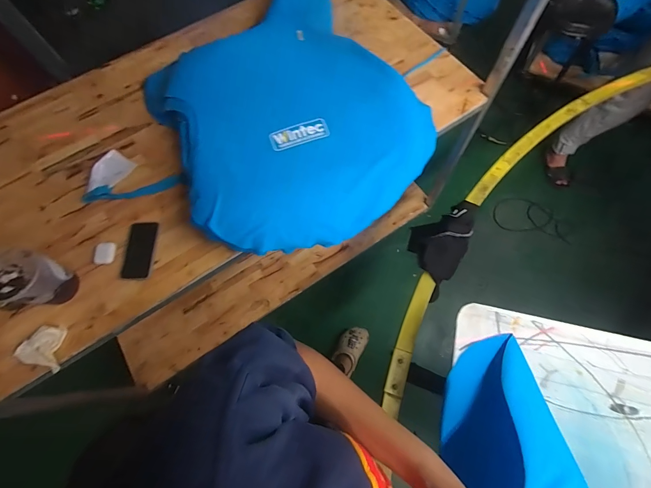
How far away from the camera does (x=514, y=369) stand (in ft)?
2.013

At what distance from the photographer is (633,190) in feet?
4.862

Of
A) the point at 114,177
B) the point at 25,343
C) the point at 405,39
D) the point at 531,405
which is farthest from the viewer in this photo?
the point at 405,39

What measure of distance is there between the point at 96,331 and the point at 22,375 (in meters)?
0.174

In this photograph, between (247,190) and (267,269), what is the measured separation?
81.2 cm

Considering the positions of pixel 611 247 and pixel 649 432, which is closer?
pixel 649 432

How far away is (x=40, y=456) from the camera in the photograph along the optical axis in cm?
95.1

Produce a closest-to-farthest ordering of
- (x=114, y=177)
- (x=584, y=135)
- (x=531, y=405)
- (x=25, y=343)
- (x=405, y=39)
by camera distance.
(x=531, y=405), (x=25, y=343), (x=114, y=177), (x=405, y=39), (x=584, y=135)

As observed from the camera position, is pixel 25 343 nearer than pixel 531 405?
No

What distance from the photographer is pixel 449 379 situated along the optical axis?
650 mm

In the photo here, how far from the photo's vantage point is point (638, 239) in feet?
5.012

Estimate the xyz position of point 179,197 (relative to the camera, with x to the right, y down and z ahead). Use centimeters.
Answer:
(-37.3, -12.1, 82.3)

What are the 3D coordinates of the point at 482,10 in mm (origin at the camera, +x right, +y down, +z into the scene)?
(911, -1361, 1857)

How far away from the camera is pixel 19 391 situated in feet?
2.381

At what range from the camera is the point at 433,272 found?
35.51 inches

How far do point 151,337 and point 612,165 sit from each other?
2.246m

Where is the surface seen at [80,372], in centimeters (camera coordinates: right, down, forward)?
(-92.9, 48.4, 124.1)

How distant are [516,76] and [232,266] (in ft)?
6.031

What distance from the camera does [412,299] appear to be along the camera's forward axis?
0.840 m

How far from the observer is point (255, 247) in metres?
0.714

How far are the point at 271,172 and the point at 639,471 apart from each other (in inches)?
35.05

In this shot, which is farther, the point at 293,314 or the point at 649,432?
the point at 293,314

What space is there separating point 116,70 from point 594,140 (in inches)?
79.53
